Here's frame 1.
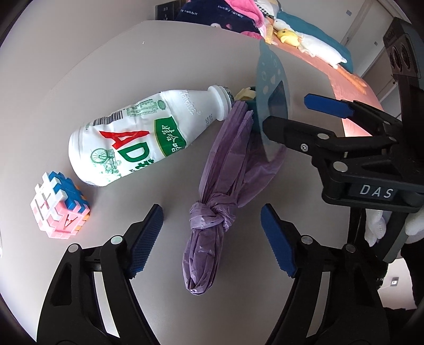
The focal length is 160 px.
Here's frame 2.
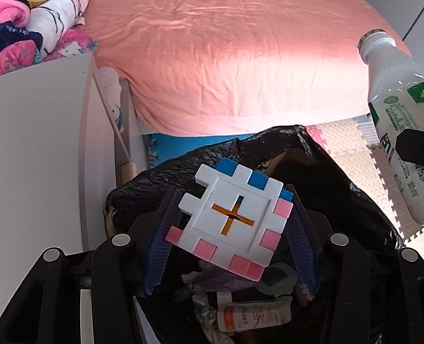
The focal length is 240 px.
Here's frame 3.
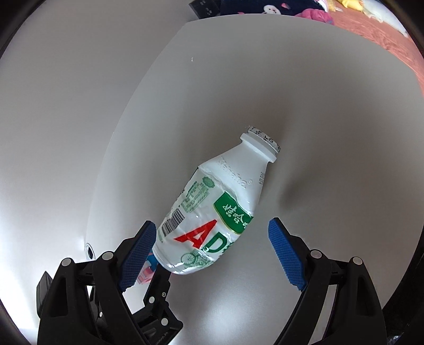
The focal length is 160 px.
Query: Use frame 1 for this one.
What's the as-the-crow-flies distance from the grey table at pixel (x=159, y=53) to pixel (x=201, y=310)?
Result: About 31.9 centimeters.
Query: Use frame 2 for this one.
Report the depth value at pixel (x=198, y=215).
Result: About 10.7 centimeters.
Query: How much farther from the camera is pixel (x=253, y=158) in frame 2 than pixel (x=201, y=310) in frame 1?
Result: 26.3 centimeters.
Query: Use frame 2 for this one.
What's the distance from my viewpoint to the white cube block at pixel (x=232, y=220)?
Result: About 10.5 centimeters.
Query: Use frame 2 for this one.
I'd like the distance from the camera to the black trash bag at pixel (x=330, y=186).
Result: About 35.9 centimeters.
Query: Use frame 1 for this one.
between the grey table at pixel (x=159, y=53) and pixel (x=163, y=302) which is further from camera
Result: The grey table at pixel (x=159, y=53).
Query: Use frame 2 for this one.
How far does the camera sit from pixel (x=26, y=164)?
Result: About 20.6 centimeters.
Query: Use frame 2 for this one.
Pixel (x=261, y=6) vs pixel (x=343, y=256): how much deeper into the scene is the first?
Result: About 78.5 centimeters.
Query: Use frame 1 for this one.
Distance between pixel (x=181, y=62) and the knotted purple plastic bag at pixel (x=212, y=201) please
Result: About 19.4 centimeters.
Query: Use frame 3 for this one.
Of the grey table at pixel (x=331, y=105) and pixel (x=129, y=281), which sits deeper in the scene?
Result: The grey table at pixel (x=331, y=105).
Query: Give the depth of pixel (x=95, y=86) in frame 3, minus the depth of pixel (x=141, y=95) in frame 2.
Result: -51.6 centimeters.
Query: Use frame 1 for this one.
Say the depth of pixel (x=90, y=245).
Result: About 9.5 centimeters.
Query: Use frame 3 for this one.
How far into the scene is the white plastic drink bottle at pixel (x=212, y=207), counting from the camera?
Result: About 11.6 centimeters.
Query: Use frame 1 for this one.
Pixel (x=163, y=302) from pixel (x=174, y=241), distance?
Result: About 5.8 centimeters.
